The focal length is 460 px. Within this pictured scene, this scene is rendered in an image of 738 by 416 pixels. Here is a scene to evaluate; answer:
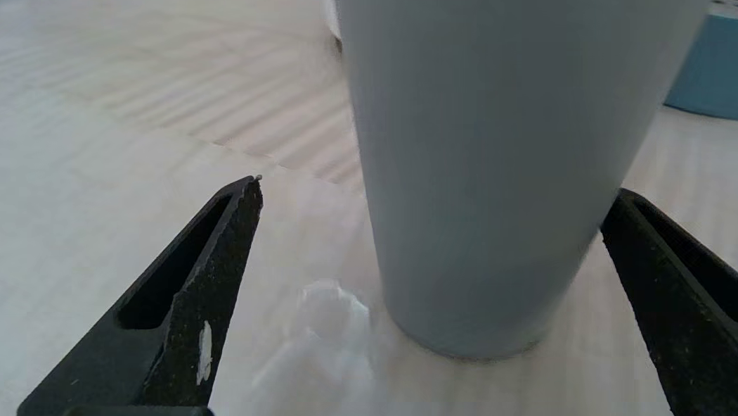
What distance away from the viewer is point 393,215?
10.3 cm

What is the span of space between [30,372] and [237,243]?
94mm

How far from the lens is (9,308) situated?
0.547 ft

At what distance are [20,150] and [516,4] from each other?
28.1 centimetres

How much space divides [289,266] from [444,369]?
0.233ft

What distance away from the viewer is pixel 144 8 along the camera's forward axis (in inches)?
16.57

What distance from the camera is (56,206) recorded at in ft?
0.695

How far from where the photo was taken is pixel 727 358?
0.223 feet

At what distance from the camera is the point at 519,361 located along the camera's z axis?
14.0 cm

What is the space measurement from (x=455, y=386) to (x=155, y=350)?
9.2cm

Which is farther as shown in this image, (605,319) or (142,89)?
(142,89)

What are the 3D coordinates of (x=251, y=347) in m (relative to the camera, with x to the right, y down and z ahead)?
(-0.038, 0.045, 0.149)

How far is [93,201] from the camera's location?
21.3 centimetres

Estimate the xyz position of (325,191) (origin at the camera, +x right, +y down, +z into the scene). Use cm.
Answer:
(-2.0, -0.8, 21.3)

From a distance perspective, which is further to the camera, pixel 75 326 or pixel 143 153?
pixel 143 153

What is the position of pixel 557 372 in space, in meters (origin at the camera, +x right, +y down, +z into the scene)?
(0.057, 0.050, 0.136)

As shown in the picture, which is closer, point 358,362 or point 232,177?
point 358,362

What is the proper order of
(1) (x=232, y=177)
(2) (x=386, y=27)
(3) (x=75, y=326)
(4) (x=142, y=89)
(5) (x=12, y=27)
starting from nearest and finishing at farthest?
(2) (x=386, y=27) → (3) (x=75, y=326) → (1) (x=232, y=177) → (4) (x=142, y=89) → (5) (x=12, y=27)

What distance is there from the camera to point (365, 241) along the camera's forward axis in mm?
185

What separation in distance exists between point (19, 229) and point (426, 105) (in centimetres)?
20.4

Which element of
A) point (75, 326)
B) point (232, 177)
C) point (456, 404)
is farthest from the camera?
point (232, 177)

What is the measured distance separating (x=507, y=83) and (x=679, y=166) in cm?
20.1

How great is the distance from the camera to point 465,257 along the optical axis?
0.098 meters
